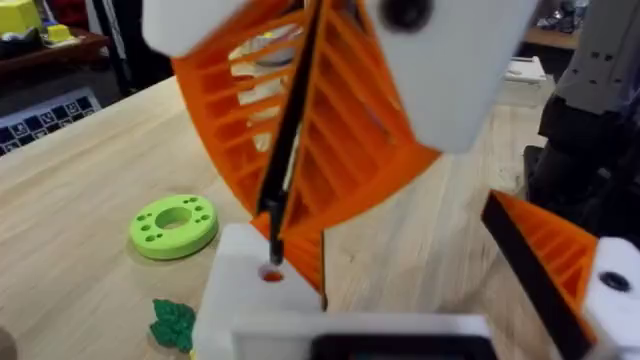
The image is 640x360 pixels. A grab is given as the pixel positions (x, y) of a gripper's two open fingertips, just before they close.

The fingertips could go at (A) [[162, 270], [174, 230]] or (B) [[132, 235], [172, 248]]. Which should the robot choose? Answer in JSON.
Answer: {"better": "A", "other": "finger_hits_object"}

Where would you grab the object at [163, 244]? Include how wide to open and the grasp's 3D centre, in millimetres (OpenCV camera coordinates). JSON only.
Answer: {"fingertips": [[127, 252], [217, 241]], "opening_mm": 90, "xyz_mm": [-151, 66, 382]}

